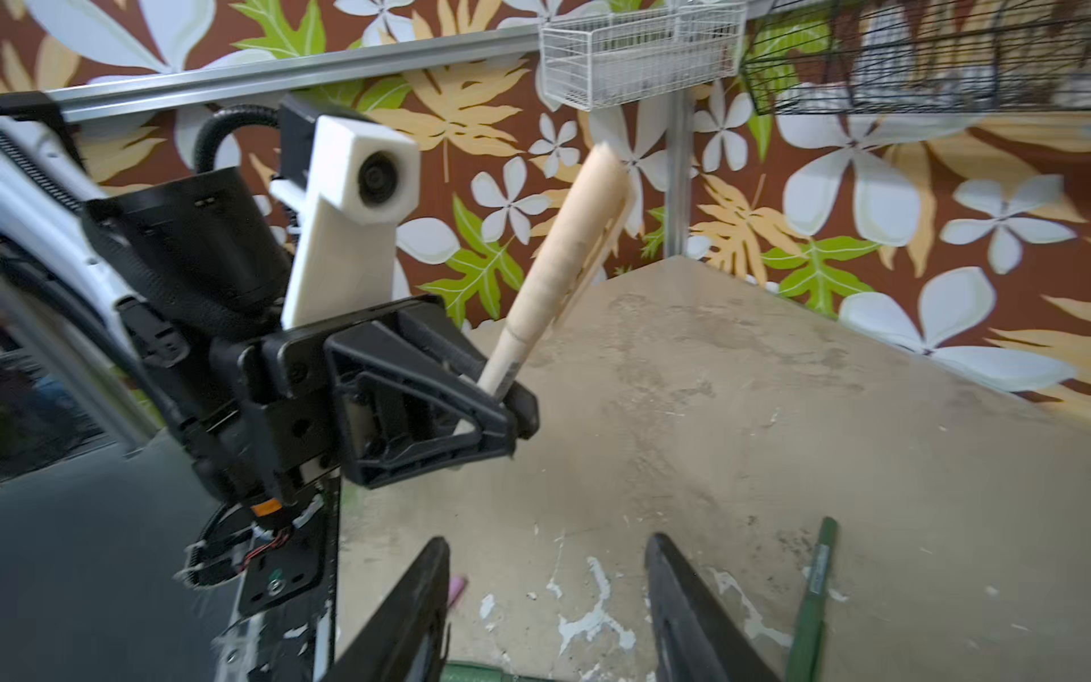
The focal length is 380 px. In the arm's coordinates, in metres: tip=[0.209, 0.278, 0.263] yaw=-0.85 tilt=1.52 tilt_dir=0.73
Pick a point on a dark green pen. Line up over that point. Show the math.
Dark green pen: at (804, 655)
Where the gripper would land: below the image
Gap right in the image ≈ 0.145 m
Gap up in the image ≈ 0.070 m
Image right, in the arm's axes = (cos(yaw), sin(yaw)) = (cos(-0.85), sin(-0.85)) = (0.660, -0.751)
Image up, in the arm's axes = (-sin(yaw), cos(yaw)) = (0.751, 0.660)
Move = gap right × image right + gap up × image up = 0.145 × (0.660, -0.751) + 0.070 × (0.751, 0.660) = (0.148, -0.063) m
Target = tip + move = (0.209, 0.278) + (0.148, -0.063) = (0.357, 0.215) m
Length of the move = √(0.148² + (-0.063)²) = 0.161 m
Lined up to begin with (within 0.02 m)? 0.161 ≥ 0.02, so no
